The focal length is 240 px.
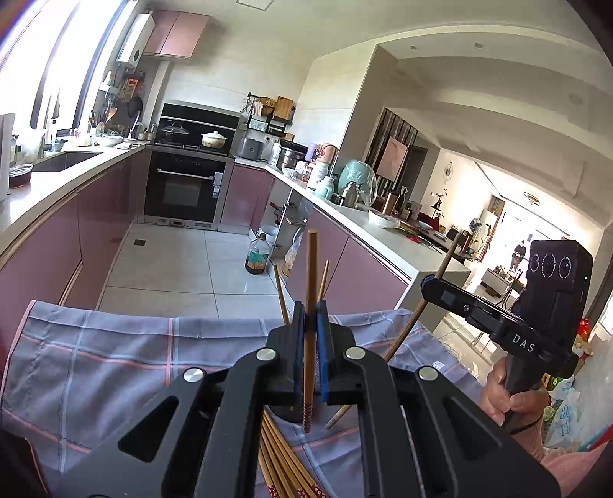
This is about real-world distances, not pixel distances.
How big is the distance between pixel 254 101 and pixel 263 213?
1.318 metres

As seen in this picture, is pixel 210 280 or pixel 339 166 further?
pixel 339 166

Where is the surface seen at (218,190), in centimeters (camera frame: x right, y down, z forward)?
(-87.0, -55.0, 213.7)

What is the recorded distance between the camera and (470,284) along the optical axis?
12.730 feet

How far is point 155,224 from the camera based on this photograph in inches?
78.35

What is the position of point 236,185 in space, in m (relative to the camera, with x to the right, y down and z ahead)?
(-0.707, -0.602, 2.183)

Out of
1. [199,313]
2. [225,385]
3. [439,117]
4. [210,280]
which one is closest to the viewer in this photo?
[225,385]

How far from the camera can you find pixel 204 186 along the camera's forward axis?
6.752ft

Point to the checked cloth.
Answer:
[115,345]

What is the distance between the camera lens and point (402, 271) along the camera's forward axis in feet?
2.755

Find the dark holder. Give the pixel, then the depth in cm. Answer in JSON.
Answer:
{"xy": [286, 416], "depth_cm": 25.9}

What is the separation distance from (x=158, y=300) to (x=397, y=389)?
5.037 ft

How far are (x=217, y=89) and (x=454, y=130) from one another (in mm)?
3402

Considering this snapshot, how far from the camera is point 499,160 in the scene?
9.309ft

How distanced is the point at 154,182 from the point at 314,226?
1.595 m

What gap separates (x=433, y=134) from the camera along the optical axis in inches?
139.98

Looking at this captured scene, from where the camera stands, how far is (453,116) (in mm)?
2333

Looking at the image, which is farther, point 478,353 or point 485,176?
point 485,176

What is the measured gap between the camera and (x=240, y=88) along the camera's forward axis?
2.146m
